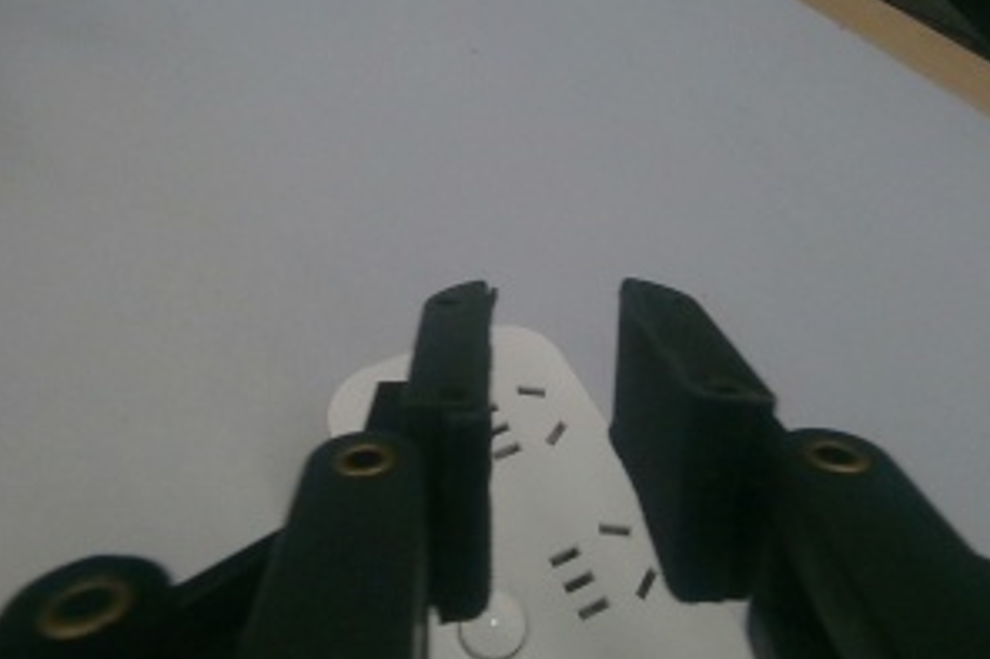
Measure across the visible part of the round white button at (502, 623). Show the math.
Actual span ≈ 1.5 cm
Edges: (471, 655), (521, 605)
Span in the image = sqrt((521 - 471)^2 + (655 - 605)^2) = 71 px
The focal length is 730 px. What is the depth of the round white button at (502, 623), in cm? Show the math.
Distance from the camera = focal length * actual span / span in the image = 730 * 1.5 / 71 = 15.4 cm
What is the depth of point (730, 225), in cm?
29.5
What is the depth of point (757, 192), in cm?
31.0
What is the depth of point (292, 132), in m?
0.30
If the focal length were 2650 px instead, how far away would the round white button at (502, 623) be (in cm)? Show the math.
Distance from the camera = focal length * actual span / span in the image = 2650 * 1.5 / 71 = 56.0 cm
